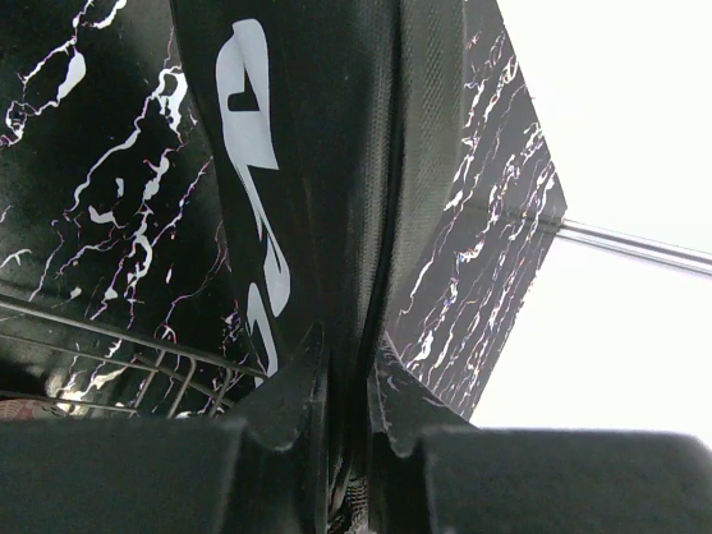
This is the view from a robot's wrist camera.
Where along the depth axis is the spot at pixel (320,56), counting from the camera, in inches? Answer: 4.2 in
what depth is the spot at pixel (19,170) at
I need it in inches. Answer: 10.0 in
Estimate how far from the lens the spot at pixel (647,49) is. I need it in inches. Answer: 19.6 in
Quick one: depth of the spot at pixel (676,268), in inches? Answer: 32.7 in
What's the z-distance of the spot at pixel (3,528) from the camera, in inches? Answer: 1.2 in
Give me the depth of the spot at pixel (61,18). I need it in inches. Answer: 9.8 in
What's the distance to the spot at pixel (230,394) from the camera position, in inches? Answer: 16.1 in
